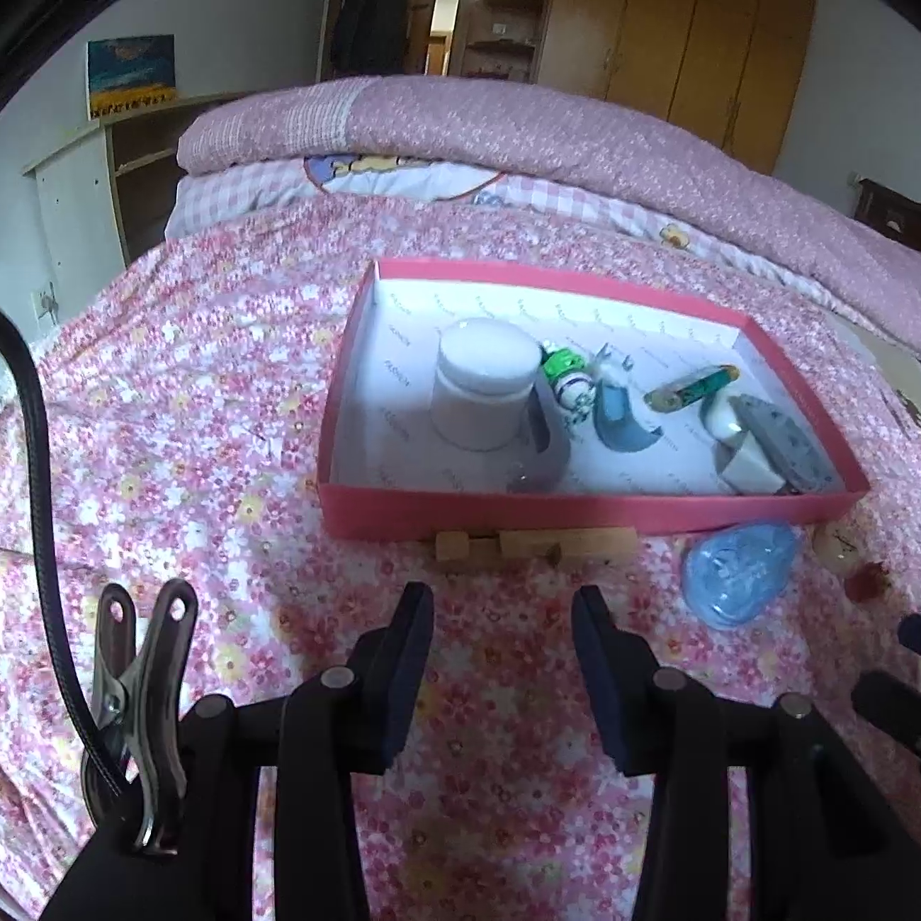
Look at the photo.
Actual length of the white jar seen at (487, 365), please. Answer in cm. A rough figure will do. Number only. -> 6
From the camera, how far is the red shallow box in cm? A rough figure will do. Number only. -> 14
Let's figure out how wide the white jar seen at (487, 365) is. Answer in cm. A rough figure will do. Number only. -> 4
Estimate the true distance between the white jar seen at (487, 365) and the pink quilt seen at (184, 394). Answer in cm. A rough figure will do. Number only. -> 16
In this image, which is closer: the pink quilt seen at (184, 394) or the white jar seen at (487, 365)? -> white jar
